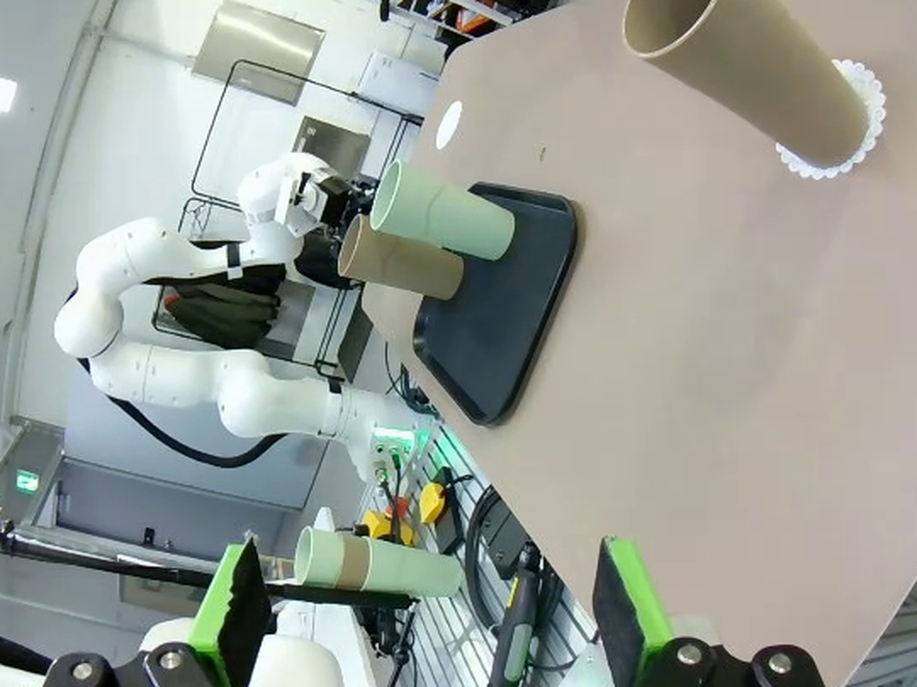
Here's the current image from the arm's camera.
Q1. gripper aperture needed for the mint cup at pixel (416, 206)? No need to be exact. Answer in a sentence.
A1. A grasp on the mint cup at pixel (416, 206) requires a jaw opening of about 7 cm.

Q2. What length does the mint cup at pixel (416, 206) have? No need to be exact. Answer in a sentence.
A2. Physically, the mint cup at pixel (416, 206) is about 17 cm in length.

Q3. If I'm looking through this camera, how far away is the mint cup at pixel (416, 206)? No need to be exact. Answer in a sentence.
A3. The distance between the lens and the mint cup at pixel (416, 206) is 67 cm.

